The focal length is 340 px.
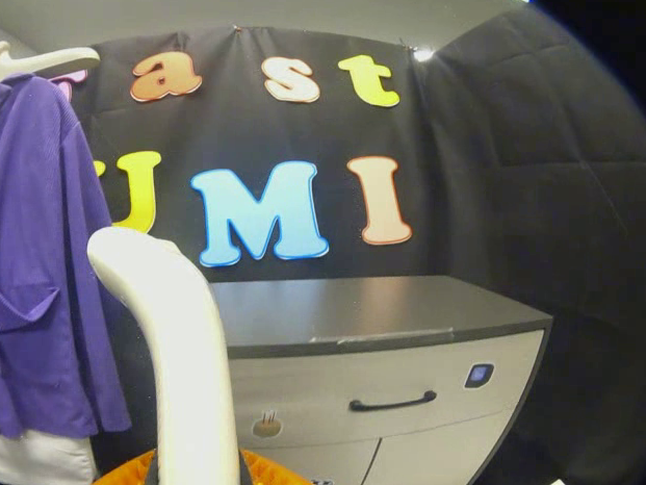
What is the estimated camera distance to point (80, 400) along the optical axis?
10.88 inches

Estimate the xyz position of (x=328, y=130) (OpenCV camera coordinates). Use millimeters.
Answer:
(40, -379, 978)

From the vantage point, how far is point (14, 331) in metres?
0.248

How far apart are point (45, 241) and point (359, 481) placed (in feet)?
1.793

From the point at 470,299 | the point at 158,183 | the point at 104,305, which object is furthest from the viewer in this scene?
the point at 158,183

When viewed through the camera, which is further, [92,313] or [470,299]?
[470,299]

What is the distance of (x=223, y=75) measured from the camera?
0.948m

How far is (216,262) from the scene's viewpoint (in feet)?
2.895

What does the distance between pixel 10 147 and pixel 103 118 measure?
0.723 meters

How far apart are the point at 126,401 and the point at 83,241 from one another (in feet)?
0.836

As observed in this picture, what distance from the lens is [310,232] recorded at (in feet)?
3.053

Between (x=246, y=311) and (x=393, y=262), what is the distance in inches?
24.78

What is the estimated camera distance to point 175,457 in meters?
0.083

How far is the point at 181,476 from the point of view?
0.255 feet

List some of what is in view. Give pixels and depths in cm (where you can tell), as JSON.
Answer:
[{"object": "pale hanger", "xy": [10, 67]}, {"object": "white garment", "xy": [20, 458], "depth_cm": 22.0}, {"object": "black handle", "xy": [392, 401], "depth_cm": 36.3}, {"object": "garment steamer", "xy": [186, 408], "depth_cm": 9.8}]

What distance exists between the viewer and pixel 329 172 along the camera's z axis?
3.146ft

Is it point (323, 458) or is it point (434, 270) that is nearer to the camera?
point (323, 458)

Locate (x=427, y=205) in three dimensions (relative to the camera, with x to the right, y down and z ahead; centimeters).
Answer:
(32.2, -13.6, 100.6)
